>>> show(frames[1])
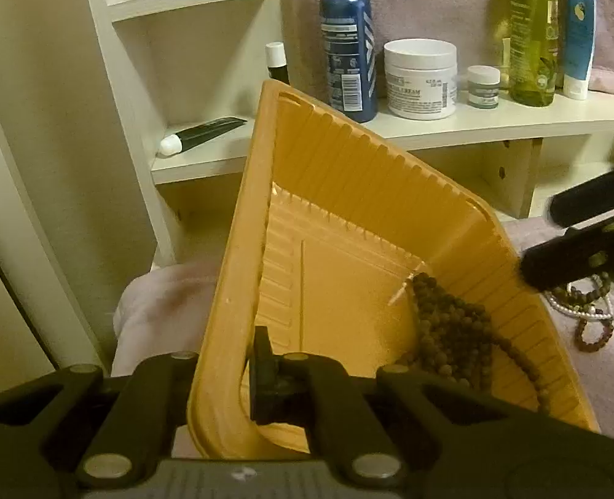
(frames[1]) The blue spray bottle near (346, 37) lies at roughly 0.327 m from the camera.
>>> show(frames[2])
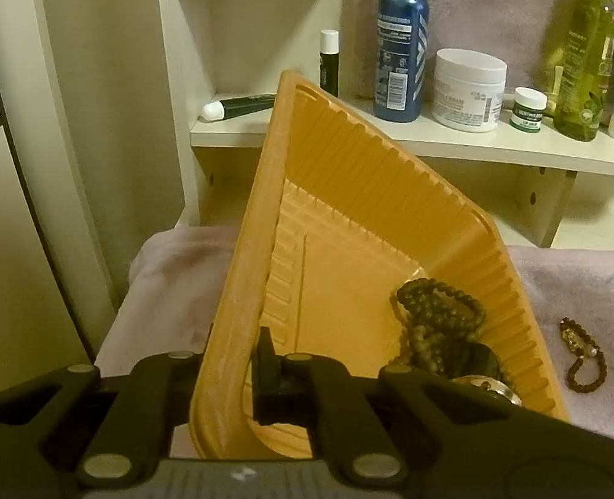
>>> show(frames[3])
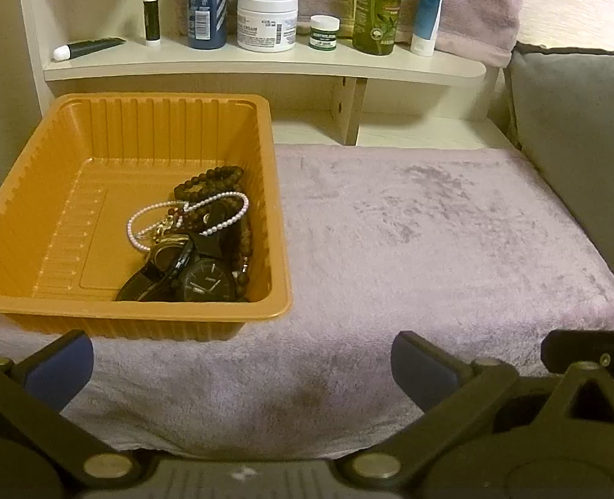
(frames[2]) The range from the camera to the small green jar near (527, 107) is 0.365 m.
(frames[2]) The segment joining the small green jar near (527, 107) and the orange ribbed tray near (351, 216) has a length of 0.195 m.
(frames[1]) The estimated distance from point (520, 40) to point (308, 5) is 0.198 m.
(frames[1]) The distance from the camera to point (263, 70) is 0.390 m.
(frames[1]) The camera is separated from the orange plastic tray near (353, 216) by 0.331 m.
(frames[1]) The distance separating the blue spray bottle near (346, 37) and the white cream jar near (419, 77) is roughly 0.067 m.
